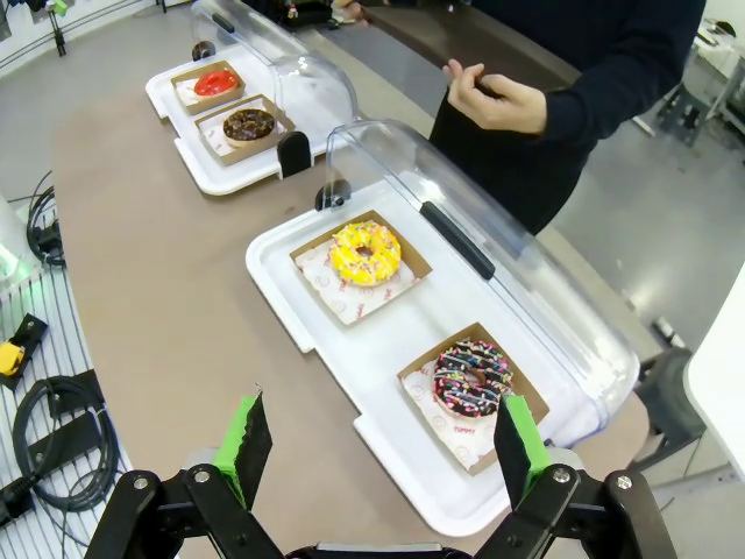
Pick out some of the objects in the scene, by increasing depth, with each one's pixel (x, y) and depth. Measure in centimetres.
1. clear plastic lid: [557, 313], 36.2 cm
2. chocolate donut: [470, 379], 48.1 cm
3. coiled black cable: [96, 492], 49.7 cm
4. white plastic tray: [366, 359], 50.7 cm
5. clear plastic lid: [272, 63], 52.6 cm
6. brown cardboard tray: [418, 266], 56.2 cm
7. yellow and black device: [15, 352], 56.4 cm
8. yellow frosted donut: [364, 254], 56.8 cm
9. brown cardboard tray: [231, 155], 64.3 cm
10. chocolate donut: [248, 125], 68.2 cm
11. brown cardboard tray: [199, 106], 71.9 cm
12. coiled black cable: [40, 203], 72.9 cm
13. red glazed donut: [219, 82], 73.9 cm
14. white plastic tray: [305, 103], 76.4 cm

